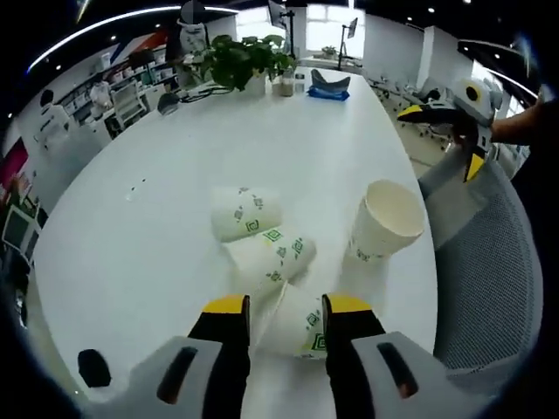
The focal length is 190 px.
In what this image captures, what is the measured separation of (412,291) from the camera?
19.0cm

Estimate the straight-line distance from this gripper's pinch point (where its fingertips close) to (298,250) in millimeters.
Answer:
60

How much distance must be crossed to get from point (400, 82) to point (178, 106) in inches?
208.43

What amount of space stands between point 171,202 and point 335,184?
0.988 feet

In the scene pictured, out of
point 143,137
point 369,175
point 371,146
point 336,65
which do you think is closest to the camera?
point 369,175

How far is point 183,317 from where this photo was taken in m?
0.176

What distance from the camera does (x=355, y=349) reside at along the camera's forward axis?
5.1cm

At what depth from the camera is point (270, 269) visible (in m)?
0.161

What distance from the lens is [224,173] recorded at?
0.342 m

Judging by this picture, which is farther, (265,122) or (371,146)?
(265,122)

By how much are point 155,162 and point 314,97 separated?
0.641 meters

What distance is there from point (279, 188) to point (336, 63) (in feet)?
11.393

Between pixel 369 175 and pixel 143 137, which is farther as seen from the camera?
pixel 143 137

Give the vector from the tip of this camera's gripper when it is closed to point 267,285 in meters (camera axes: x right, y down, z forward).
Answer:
(-0.012, 0.019, 0.033)

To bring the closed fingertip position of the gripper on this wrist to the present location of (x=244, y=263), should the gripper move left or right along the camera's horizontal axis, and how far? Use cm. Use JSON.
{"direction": "left", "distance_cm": 3.1}

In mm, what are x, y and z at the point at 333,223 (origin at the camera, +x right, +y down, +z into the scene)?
(73, 21, 267)

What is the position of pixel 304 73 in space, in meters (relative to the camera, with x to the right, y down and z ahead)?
(0.156, -1.015, 1.113)

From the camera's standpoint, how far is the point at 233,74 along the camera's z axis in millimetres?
546

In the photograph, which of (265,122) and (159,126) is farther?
(159,126)

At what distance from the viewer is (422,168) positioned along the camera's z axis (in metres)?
1.708

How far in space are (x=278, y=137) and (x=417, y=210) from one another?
35.8 centimetres

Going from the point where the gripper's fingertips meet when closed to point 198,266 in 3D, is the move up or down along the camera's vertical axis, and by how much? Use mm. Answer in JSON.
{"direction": "down", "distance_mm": 27}

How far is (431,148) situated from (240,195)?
3087 millimetres

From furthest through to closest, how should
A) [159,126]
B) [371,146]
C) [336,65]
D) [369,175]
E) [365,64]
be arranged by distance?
[365,64] → [336,65] → [159,126] → [371,146] → [369,175]

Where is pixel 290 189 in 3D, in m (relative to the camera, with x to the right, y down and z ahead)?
(0.012, -0.032, 0.311)

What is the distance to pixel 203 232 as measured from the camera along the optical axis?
0.256 metres

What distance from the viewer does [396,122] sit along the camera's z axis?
2507 mm
